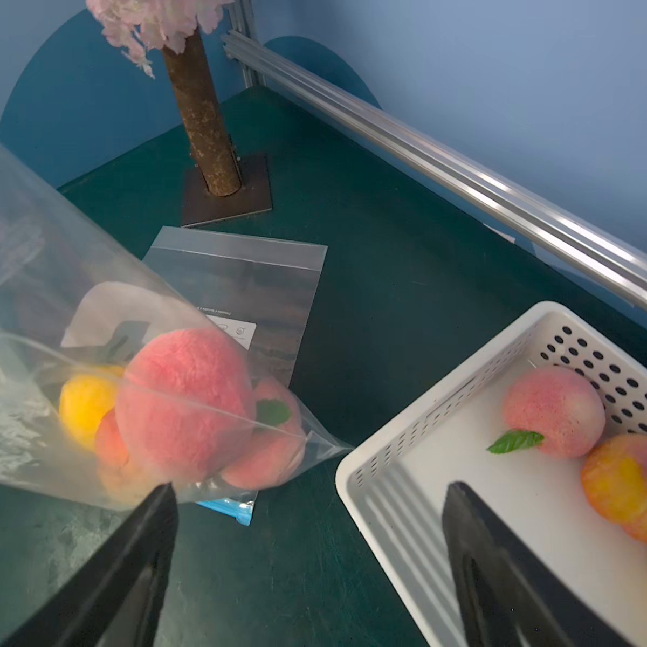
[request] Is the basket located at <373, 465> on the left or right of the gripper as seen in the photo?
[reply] right
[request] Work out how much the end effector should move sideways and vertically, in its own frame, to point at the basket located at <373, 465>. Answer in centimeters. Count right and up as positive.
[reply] 5.7, -16.0
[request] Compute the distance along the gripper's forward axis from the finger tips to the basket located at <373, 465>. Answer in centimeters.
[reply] 15.3
